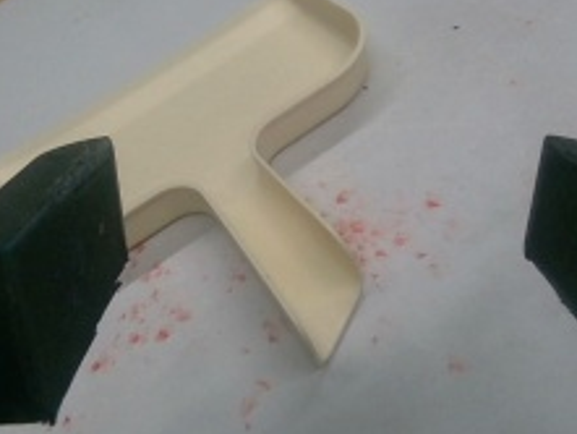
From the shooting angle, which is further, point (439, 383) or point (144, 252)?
point (144, 252)

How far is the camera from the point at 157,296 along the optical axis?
0.204 metres

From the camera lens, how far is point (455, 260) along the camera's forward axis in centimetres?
18.0

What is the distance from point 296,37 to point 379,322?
156 millimetres

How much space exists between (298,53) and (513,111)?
103mm

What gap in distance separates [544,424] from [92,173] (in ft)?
0.416

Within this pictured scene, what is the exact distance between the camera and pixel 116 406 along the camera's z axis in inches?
7.16

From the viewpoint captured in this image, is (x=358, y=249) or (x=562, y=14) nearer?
(x=358, y=249)

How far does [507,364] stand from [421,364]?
24 millimetres

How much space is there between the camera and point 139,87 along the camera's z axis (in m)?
0.282

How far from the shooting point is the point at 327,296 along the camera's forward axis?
0.607 ft

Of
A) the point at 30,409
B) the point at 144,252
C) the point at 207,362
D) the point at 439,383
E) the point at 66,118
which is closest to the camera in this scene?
the point at 30,409

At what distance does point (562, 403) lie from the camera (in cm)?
14.7

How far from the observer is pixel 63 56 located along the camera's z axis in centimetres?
32.0

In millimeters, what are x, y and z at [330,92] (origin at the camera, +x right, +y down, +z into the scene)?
(17, -50, 228)

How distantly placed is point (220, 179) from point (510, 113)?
11.4 centimetres

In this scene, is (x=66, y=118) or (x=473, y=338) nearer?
(x=473, y=338)

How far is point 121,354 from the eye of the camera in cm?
19.3

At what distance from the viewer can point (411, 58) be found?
24.2cm

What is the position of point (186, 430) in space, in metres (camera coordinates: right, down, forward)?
(-0.030, 0.064, 0.171)

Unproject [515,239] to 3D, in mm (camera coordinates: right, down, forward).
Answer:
(72, 7, 179)

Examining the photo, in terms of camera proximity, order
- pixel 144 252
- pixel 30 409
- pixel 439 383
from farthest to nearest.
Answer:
pixel 144 252
pixel 439 383
pixel 30 409

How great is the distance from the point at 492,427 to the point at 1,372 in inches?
4.82
